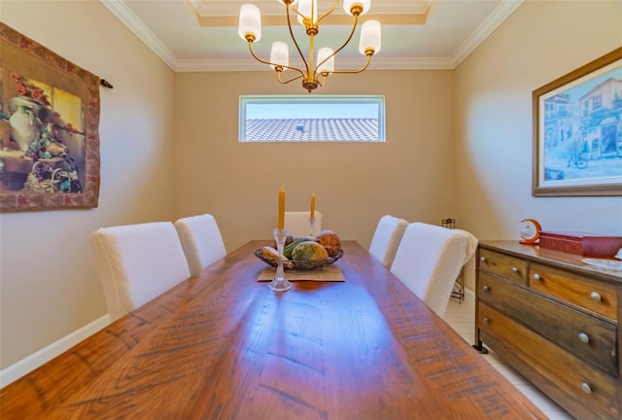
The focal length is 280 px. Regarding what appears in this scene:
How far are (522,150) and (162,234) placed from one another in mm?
2494

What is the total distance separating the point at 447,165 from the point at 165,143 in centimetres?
313

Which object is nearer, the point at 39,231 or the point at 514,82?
the point at 39,231

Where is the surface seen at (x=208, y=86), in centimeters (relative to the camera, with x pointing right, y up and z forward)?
(-117, 141, 317)

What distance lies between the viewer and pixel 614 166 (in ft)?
4.72

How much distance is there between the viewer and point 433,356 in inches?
21.5

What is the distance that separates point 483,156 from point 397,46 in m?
1.38

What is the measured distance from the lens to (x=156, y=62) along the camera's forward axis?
2828 mm

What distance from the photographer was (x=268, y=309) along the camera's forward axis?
31.1 inches

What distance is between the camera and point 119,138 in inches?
91.1

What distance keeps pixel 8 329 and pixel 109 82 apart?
180 centimetres

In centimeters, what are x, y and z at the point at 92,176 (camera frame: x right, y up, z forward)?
(-159, 24, 202)

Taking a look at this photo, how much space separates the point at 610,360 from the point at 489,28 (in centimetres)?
261

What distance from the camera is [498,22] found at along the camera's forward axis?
235 cm

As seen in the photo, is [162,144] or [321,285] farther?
[162,144]

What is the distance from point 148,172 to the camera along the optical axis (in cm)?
271

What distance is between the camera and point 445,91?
3131 mm

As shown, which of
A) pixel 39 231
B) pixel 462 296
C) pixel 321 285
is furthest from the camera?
pixel 462 296

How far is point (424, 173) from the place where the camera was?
3.14m

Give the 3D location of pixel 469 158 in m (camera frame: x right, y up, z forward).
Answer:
(1.62, 0.52, 2.84)

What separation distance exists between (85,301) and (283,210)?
2016 millimetres

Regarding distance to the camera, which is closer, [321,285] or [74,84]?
[321,285]

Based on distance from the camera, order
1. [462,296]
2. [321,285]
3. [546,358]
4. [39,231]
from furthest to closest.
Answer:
1. [462,296]
2. [39,231]
3. [546,358]
4. [321,285]
